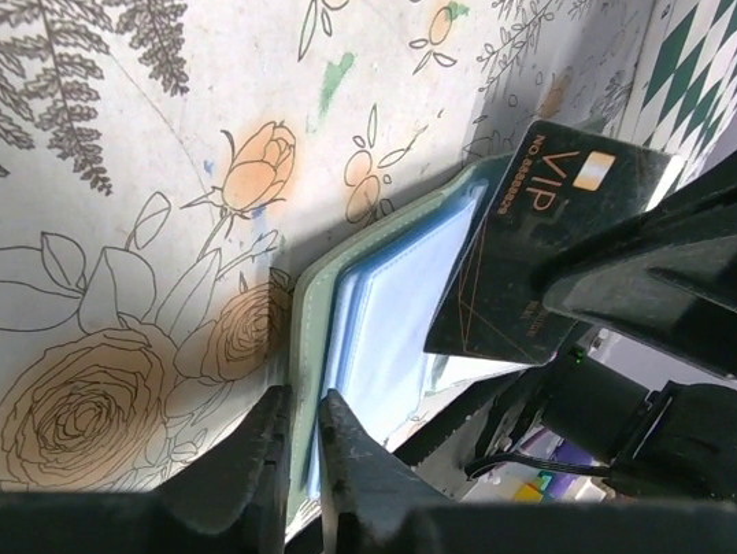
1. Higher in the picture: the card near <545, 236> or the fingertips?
the card near <545, 236>
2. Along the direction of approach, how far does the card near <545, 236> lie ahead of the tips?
5.9 cm
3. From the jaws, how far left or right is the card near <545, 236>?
right: 7.6 cm
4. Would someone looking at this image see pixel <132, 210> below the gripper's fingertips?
no
